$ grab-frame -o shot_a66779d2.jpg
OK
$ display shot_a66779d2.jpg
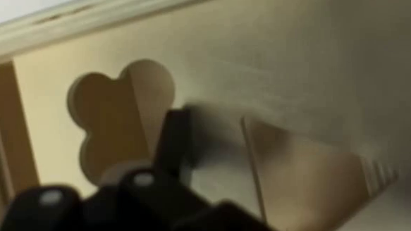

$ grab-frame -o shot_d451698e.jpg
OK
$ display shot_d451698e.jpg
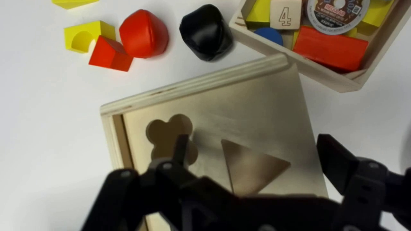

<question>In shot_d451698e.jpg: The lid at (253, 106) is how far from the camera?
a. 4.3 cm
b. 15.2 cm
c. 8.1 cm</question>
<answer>b</answer>
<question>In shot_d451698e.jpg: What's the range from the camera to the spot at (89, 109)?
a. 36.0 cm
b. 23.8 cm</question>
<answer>a</answer>
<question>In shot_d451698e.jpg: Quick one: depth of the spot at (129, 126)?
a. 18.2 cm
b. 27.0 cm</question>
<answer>a</answer>
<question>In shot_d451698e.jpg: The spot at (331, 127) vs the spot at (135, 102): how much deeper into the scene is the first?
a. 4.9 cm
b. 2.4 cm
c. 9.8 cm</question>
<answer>c</answer>
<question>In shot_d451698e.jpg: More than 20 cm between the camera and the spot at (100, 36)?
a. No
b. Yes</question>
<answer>b</answer>
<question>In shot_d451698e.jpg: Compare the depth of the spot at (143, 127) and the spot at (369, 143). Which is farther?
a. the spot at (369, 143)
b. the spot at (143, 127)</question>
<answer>a</answer>
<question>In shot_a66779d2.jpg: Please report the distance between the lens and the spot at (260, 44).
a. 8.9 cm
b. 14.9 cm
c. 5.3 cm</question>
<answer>b</answer>
